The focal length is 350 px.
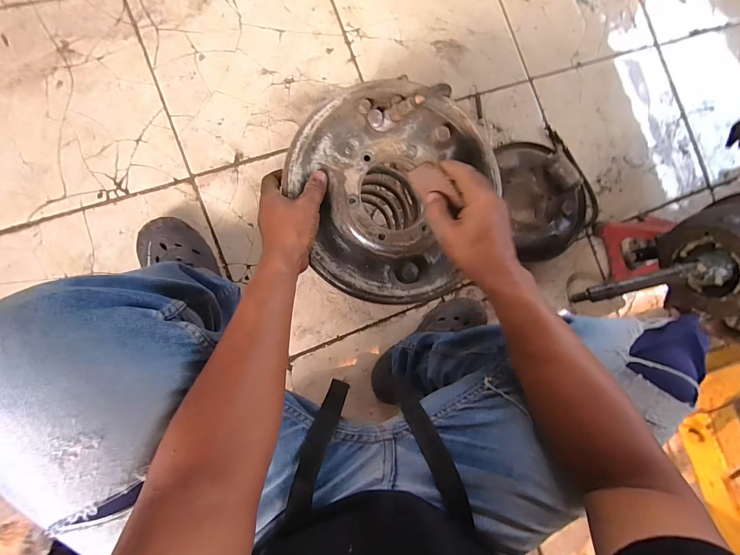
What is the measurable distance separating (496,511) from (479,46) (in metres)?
0.907

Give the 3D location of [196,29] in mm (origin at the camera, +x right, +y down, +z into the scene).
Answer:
(-350, -501, 697)

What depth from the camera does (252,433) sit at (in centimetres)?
27.9

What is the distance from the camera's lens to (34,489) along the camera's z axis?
0.217 m

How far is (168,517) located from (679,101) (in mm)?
1332

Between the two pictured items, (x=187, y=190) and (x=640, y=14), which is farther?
(x=640, y=14)

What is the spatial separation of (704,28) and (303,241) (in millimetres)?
1282

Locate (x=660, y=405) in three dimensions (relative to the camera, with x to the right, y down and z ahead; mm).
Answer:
(287, 126, 341)

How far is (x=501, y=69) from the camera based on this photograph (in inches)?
32.05

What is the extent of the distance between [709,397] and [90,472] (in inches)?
38.09

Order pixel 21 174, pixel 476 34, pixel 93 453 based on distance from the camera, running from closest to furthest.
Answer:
pixel 93 453, pixel 21 174, pixel 476 34

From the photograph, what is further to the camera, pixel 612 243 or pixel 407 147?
pixel 612 243

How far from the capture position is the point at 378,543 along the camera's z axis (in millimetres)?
268

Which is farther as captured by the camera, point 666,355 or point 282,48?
point 282,48

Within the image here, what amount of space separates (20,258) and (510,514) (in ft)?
2.836

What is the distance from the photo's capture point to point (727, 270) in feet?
1.645

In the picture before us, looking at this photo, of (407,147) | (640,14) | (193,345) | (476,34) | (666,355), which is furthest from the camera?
(640,14)

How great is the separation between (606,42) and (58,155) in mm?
1254

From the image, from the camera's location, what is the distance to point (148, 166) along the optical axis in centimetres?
66.8

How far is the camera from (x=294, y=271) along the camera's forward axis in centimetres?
36.1

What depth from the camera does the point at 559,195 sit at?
2.494 feet

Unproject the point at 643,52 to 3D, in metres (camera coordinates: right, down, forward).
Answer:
(0.714, -0.586, 0.900)

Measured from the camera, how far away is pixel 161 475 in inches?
9.09
